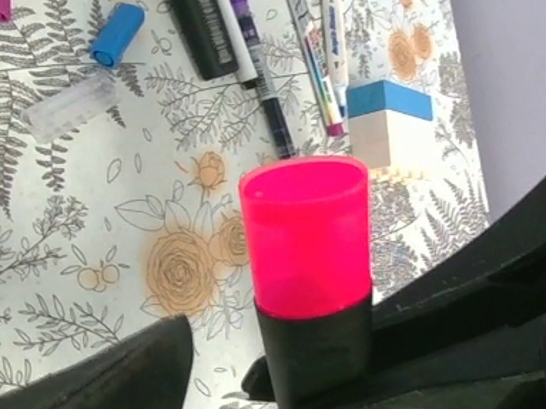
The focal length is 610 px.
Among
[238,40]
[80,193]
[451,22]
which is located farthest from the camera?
[451,22]

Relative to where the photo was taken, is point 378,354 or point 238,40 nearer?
point 378,354

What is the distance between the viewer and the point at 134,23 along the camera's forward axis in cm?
29.7

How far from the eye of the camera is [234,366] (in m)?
0.321

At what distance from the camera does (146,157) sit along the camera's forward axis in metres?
0.303

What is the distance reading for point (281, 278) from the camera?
0.131 meters

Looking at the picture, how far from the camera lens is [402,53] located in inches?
19.36

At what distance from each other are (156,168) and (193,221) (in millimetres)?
31

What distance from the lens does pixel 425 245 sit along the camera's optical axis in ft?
1.570

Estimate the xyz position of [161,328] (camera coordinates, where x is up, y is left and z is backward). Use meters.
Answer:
(-0.026, 0.023, -0.134)

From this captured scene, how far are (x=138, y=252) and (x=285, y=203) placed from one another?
0.184 meters

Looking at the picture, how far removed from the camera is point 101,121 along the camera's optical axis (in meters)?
0.289

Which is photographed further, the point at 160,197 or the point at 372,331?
the point at 160,197

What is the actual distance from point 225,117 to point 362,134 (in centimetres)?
11.3

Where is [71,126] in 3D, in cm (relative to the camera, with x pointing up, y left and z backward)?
(3.1, 8.1, -27.2)

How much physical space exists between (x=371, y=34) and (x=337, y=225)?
368 mm

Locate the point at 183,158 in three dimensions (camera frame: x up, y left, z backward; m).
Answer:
(0.022, 0.043, -0.319)

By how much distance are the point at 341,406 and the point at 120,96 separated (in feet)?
0.641

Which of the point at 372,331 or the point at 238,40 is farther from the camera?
the point at 238,40

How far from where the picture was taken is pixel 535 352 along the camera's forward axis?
0.147m

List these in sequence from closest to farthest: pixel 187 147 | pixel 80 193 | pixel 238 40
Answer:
pixel 80 193, pixel 187 147, pixel 238 40

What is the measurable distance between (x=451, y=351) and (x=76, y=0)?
22.6 cm

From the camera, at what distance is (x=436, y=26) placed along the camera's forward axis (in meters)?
0.544
